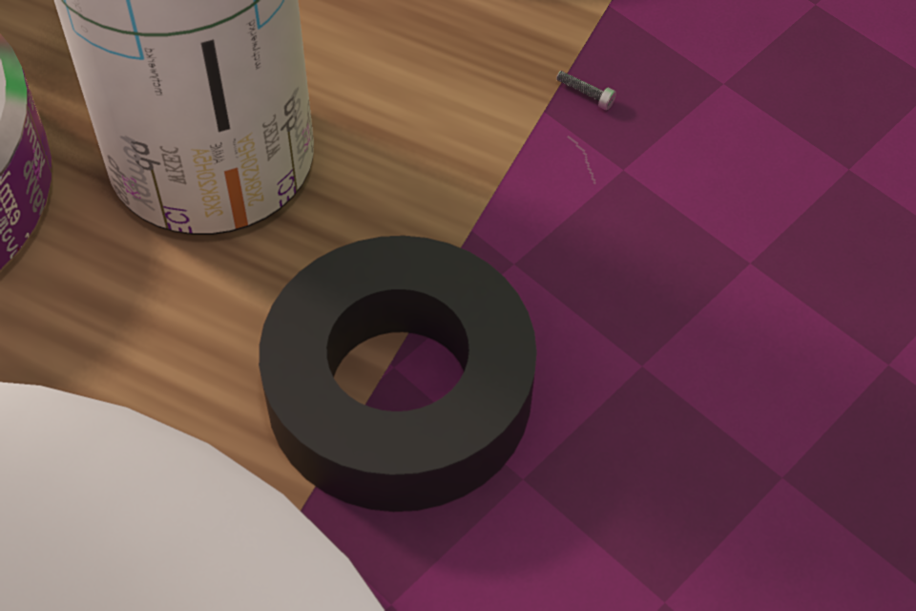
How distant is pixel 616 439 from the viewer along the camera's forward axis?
0.332 meters

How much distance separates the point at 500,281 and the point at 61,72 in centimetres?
14.3

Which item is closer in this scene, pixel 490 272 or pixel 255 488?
pixel 255 488

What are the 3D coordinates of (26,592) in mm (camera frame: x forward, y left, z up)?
(303, 91, -60)

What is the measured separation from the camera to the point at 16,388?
1.054 ft

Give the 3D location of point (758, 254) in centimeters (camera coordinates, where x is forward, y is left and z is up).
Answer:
(36.1, -7.5, 1.3)

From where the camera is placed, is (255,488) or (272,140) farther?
(272,140)

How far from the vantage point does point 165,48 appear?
300 mm

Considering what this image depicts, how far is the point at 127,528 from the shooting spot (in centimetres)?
30.6

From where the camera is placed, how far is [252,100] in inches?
12.73

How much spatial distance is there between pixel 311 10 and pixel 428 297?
0.374ft

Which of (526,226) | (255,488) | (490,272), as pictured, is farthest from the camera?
(526,226)

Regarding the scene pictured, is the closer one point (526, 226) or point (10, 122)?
point (10, 122)

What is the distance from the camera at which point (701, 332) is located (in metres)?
0.348

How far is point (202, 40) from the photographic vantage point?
0.301 metres

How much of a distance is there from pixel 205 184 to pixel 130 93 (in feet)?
0.110

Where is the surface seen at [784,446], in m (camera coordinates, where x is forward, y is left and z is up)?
(0.332, -0.075, -0.032)

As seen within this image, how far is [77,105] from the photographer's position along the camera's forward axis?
15.12 inches

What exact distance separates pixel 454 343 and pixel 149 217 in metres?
0.083

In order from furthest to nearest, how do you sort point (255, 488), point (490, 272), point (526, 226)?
1. point (526, 226)
2. point (490, 272)
3. point (255, 488)

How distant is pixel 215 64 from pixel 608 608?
0.473 feet

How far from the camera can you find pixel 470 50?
1.301ft

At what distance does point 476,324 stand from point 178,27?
92 millimetres
